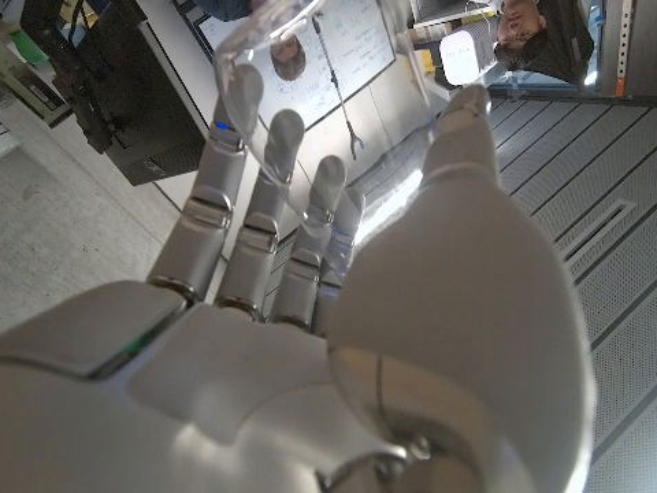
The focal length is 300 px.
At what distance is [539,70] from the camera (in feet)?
6.894

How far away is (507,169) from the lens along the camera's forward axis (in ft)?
6.395

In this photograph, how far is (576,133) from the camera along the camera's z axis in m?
1.856

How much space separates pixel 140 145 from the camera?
0.977m

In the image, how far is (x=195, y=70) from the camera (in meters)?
2.042

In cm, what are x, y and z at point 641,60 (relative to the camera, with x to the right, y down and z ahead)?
(174.7, -95.4, 161.3)

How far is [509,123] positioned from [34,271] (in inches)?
106.69

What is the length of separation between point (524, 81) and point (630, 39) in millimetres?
772

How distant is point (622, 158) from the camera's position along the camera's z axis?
1.575m

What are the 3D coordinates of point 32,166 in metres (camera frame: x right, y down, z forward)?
(-0.968, -0.241, 1.064)

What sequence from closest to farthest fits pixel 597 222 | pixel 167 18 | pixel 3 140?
pixel 3 140 → pixel 597 222 → pixel 167 18

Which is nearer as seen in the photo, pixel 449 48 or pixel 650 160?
pixel 650 160

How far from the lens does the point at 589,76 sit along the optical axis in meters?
1.948

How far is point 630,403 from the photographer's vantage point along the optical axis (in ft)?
3.112

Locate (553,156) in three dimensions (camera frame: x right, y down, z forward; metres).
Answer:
(1.407, -0.515, 1.822)

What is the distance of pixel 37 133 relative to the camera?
123.5 cm

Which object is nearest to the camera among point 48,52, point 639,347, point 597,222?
point 48,52

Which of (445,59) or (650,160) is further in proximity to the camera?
(445,59)

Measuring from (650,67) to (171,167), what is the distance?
2.452m

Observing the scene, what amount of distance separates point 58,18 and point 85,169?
934 mm

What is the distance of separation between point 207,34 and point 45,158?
41.63 inches

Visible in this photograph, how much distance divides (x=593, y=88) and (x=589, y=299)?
152.5cm

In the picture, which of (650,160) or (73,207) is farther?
(650,160)
